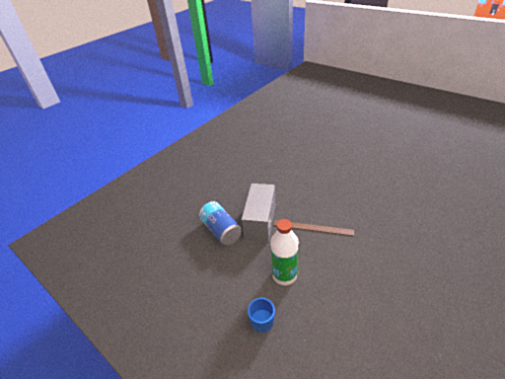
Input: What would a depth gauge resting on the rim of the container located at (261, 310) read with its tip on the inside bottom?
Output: around 0.041m
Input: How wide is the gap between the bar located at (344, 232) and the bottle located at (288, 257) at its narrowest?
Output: around 0.122m
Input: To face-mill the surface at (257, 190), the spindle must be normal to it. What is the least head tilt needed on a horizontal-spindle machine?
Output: around 90 deg
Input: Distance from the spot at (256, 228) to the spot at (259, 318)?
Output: around 0.226m
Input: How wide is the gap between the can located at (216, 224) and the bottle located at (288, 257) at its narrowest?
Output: around 0.129m
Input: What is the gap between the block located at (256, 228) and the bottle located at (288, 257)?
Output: around 0.078m
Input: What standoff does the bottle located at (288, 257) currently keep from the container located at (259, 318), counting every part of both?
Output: around 0.072m
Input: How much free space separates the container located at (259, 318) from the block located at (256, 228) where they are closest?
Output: around 0.193m
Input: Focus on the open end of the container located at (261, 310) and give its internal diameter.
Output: around 0.050m
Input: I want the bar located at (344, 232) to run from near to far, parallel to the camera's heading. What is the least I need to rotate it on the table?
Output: around 73 deg
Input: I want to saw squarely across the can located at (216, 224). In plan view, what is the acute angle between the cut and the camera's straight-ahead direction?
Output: around 54 deg
